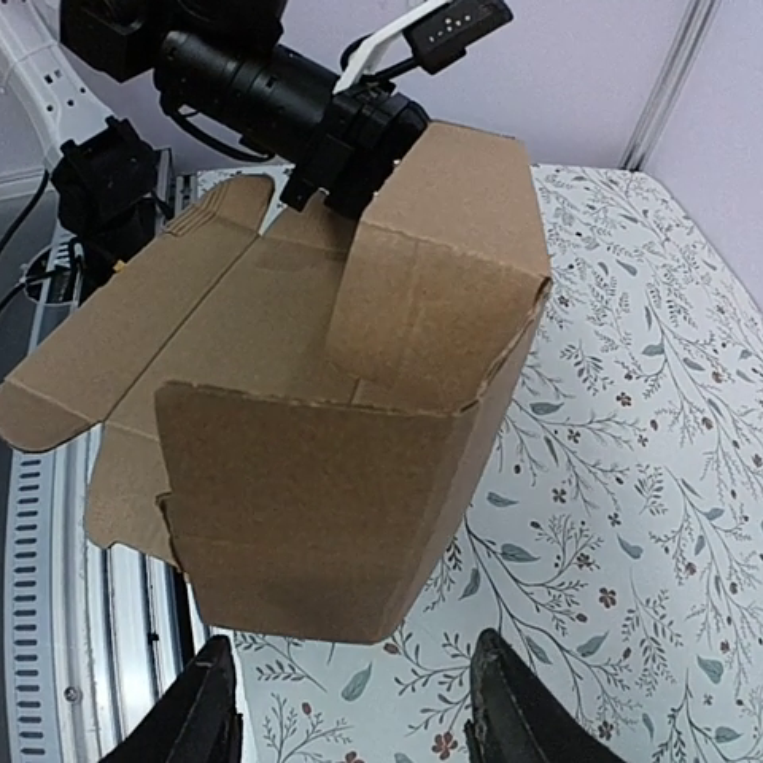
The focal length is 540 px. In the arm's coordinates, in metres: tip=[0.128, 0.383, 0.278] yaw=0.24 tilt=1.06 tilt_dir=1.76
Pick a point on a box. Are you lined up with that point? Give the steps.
Box: at (391, 325)
Going straight down, the gripper lands at: (315, 701)
Offset right in the image ≈ 0.012 m
Offset up in the image ≈ 0.076 m
Image right, in the arm's axes = (cos(yaw), sin(yaw)) = (cos(0.24), sin(0.24)) = (0.971, 0.238)
Image up, in the arm's axes = (-sin(yaw), cos(yaw)) = (-0.238, 0.971)
Move = offset right · image right + offset up · image up = 0.012 · (0.971, 0.238) + 0.076 · (-0.238, 0.971) = (-0.006, 0.077) m
Target = tip + move = (0.128, 0.383) + (-0.006, 0.077) = (0.122, 0.460) m
Distance to move = √((-0.006)² + 0.077²) = 0.077 m
Lined up (within 0.02 m)? 0.077 ≥ 0.02, so no
